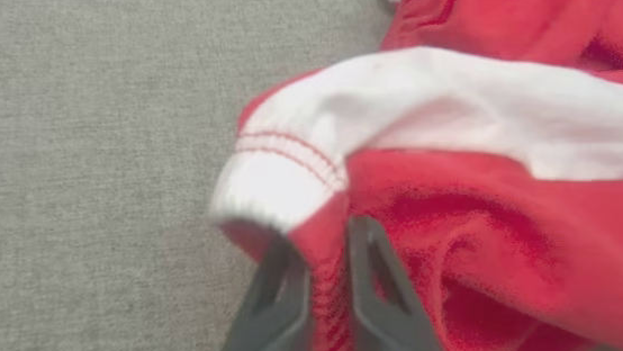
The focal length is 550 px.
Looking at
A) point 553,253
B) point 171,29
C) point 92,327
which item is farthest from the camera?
point 171,29

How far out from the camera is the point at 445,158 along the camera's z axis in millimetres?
117

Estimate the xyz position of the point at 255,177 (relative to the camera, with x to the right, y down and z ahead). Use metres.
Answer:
(-0.009, 0.000, 0.090)

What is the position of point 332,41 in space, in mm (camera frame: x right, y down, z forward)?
(8, -51, 210)

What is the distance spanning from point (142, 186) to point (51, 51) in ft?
0.212

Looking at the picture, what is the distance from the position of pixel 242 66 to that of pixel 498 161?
0.104 metres

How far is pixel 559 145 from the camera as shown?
0.444 feet

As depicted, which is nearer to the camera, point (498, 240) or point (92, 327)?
point (498, 240)

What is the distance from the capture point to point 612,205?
5.37 inches

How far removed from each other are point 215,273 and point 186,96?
0.064m

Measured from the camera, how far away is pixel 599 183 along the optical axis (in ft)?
0.457

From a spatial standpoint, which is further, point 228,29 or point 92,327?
point 228,29

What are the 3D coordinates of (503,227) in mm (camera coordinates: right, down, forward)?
(39, 11, 114)

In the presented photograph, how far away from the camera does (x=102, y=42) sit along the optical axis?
0.639ft

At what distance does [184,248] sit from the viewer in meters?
0.155

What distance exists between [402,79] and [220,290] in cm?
7.4

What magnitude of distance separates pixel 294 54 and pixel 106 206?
0.280 ft

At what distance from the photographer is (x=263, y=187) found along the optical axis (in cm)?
8.9

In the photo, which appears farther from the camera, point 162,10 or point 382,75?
point 162,10

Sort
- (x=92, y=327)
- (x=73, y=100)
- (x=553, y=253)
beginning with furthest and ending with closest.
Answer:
(x=73, y=100) → (x=92, y=327) → (x=553, y=253)

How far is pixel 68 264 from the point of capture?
148 millimetres

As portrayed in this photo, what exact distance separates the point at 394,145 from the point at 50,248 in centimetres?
9.5

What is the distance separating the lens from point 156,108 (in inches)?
7.10
